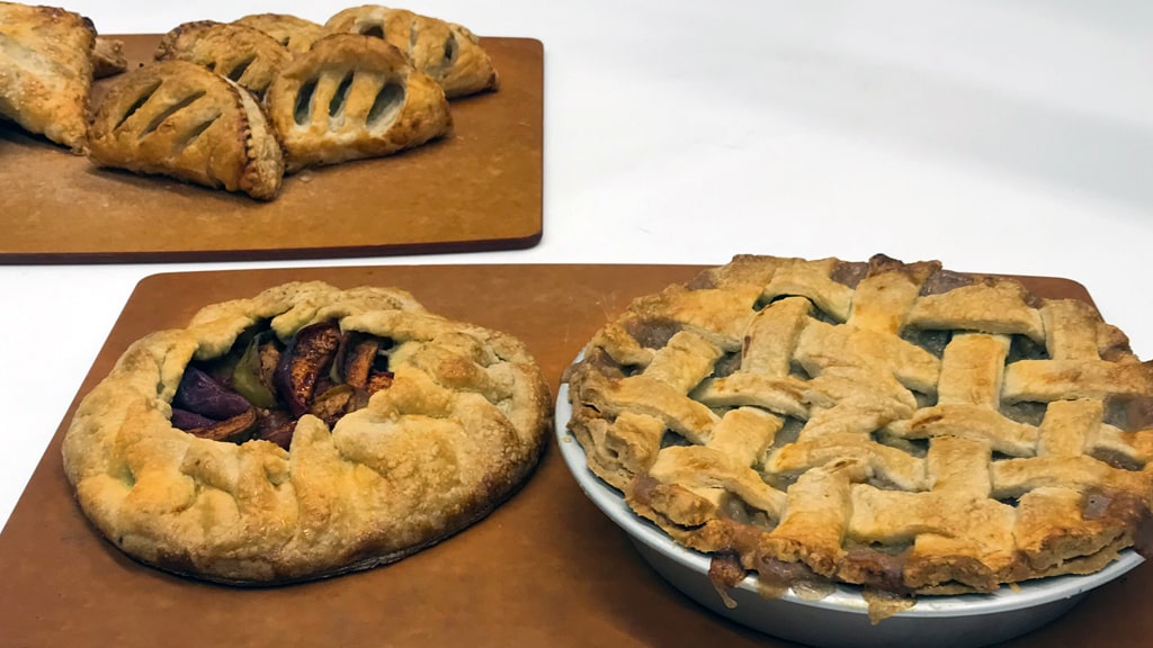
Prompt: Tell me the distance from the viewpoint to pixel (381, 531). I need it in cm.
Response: 77.9

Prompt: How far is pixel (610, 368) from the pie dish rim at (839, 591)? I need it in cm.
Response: 15.9

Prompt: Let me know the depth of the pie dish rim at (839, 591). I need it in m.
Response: 0.684

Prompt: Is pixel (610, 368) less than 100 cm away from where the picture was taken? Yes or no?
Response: Yes

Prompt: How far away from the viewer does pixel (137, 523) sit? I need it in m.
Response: 0.775

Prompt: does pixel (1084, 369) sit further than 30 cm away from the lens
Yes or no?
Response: Yes

